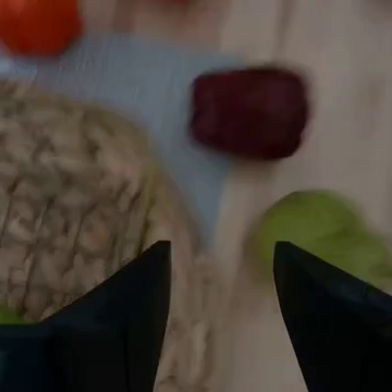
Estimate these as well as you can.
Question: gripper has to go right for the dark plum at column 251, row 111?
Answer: Yep.

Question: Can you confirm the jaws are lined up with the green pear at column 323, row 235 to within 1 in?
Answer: Nope.

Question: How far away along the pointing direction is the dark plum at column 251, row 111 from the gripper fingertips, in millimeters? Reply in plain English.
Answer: Along the tool axis, the dark plum at column 251, row 111 sits beyond the tool tip by 134 mm.

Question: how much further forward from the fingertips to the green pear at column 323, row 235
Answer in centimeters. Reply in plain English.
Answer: The approach-axis offset between the TCP and the green pear at column 323, row 235 is 8 cm.

